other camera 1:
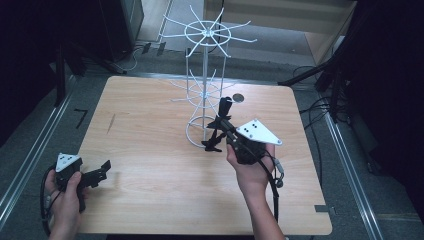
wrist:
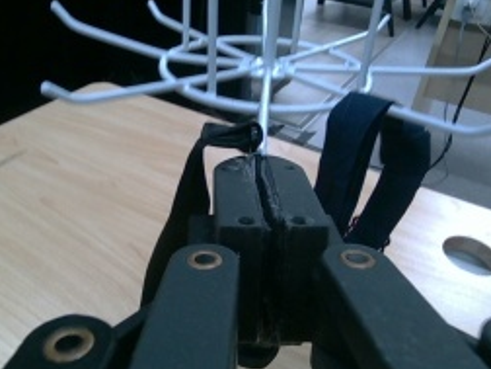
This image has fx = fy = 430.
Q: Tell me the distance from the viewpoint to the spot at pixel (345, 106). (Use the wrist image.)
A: 16.8 cm
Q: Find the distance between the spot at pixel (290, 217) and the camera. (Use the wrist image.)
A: 8.3 cm
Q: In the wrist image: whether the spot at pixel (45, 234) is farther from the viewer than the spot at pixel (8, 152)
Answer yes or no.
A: No
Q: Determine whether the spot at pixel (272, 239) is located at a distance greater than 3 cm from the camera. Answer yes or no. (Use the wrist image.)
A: Yes
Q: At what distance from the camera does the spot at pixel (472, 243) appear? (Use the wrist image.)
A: 42.4 cm
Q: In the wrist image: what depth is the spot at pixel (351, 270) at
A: 7.0 cm
